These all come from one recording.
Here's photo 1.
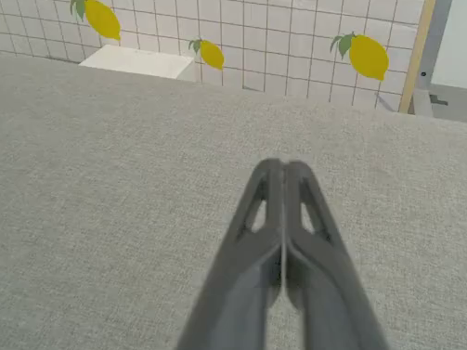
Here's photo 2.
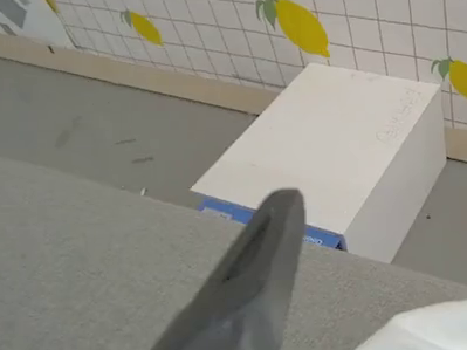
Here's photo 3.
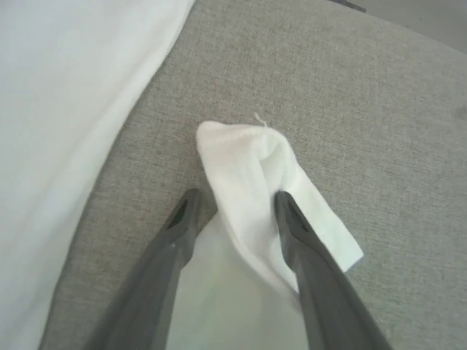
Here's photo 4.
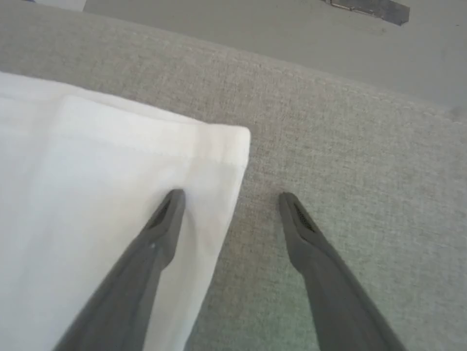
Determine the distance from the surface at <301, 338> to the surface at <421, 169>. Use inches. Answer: About 3.9 in
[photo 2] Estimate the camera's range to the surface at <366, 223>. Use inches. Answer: About 26.3 in
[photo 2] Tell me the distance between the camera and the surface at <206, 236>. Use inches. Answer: About 15.0 in
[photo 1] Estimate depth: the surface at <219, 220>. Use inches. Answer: About 12.0 in
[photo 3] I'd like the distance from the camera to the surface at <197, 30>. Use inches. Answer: About 4.9 in
